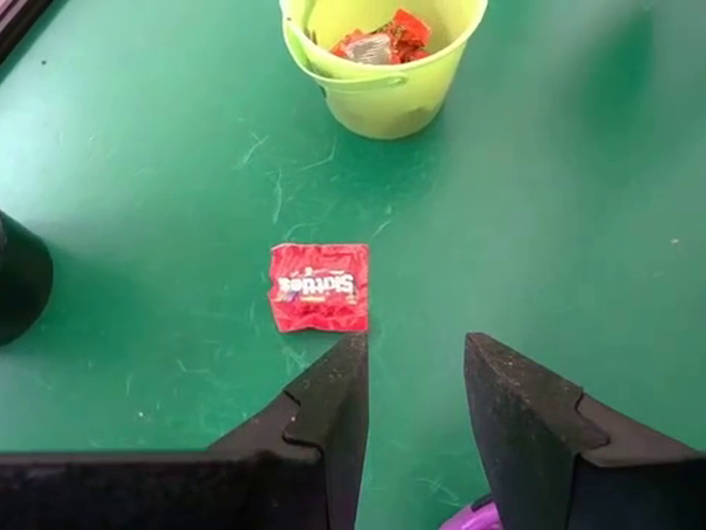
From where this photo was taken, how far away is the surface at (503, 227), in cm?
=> Its depth is about 39.5 cm.
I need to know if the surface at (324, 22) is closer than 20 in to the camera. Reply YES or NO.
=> YES
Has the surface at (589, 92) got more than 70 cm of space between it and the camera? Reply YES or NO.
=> NO
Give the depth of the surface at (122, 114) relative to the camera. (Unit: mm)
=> The camera is 453 mm from the surface at (122, 114).
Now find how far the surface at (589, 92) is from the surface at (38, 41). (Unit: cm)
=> 53.2 cm or so.
